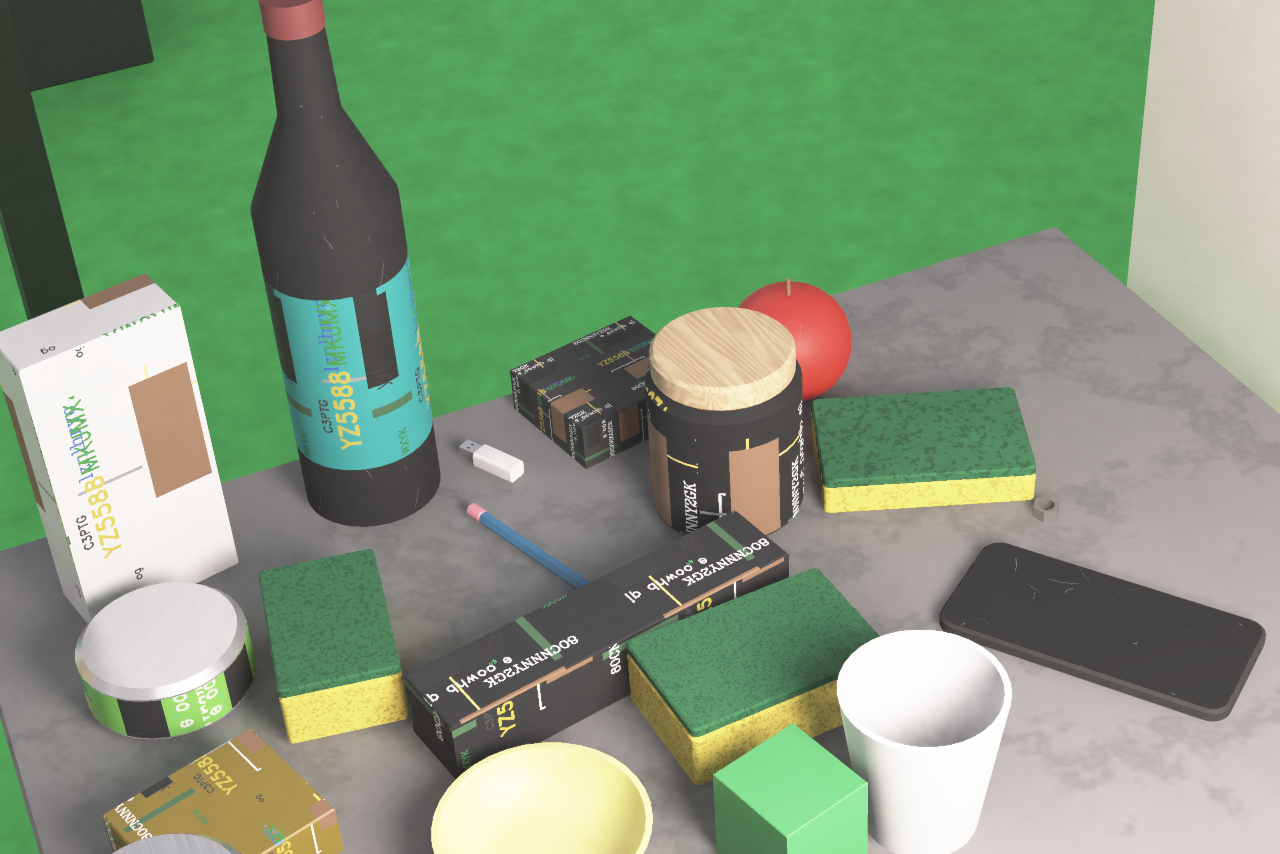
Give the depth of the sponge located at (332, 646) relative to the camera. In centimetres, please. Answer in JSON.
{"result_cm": 102.6}
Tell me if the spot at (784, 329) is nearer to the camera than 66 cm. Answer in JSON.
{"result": false}
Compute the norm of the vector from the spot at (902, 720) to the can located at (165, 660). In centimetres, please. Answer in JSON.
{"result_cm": 35.9}
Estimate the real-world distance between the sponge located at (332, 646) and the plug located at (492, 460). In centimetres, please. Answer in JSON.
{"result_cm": 19.1}
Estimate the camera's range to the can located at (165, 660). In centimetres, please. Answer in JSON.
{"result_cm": 102.9}
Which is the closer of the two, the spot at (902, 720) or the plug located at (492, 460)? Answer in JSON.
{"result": "spot at (902, 720)"}
